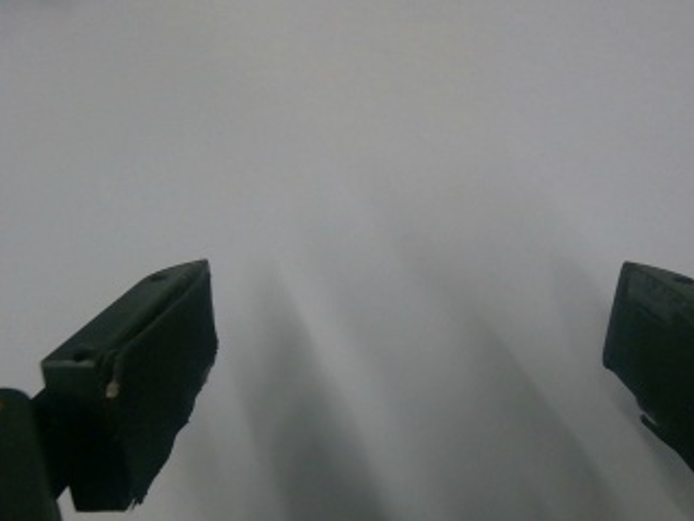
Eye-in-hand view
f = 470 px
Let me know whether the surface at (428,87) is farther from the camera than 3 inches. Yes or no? yes
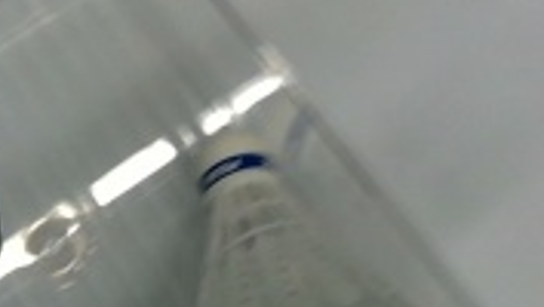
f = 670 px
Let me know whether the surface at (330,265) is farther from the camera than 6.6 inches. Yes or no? yes
